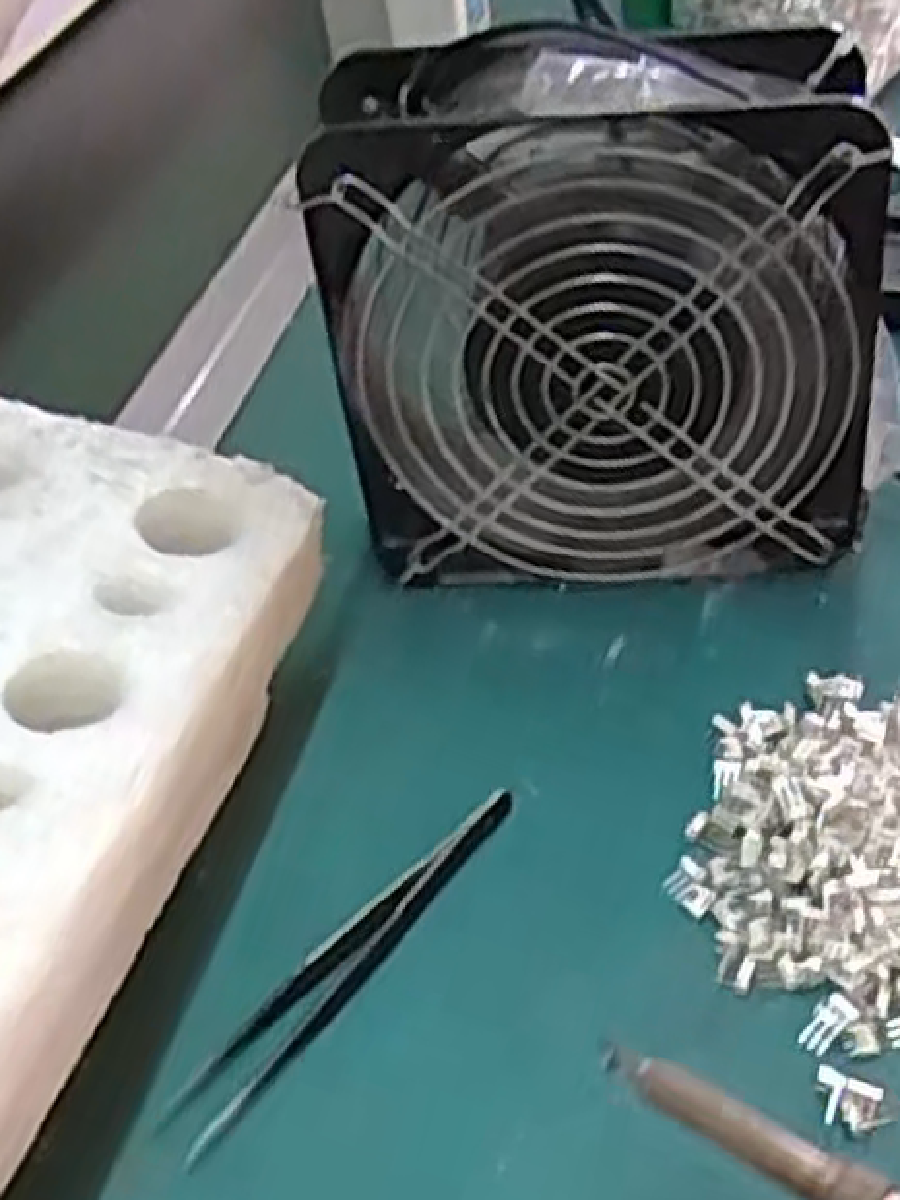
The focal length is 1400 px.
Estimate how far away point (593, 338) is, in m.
0.378
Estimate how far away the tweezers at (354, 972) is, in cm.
34.2
